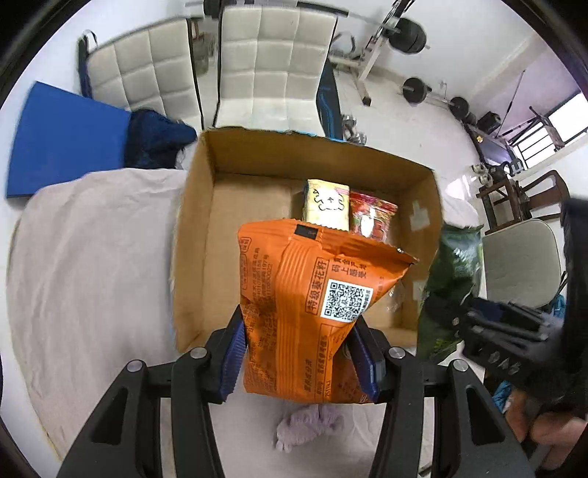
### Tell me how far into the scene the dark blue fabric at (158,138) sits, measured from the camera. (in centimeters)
I'd estimate 57.9 centimeters.

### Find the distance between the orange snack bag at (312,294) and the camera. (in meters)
I'd estimate 0.092 meters.

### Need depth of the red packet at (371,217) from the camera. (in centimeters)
The depth is 33.0 centimeters.

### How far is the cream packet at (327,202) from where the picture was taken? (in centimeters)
It's roughly 30.9 centimeters from the lens.

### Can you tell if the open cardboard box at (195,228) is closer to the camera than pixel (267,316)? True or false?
false

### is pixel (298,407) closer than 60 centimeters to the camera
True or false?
true

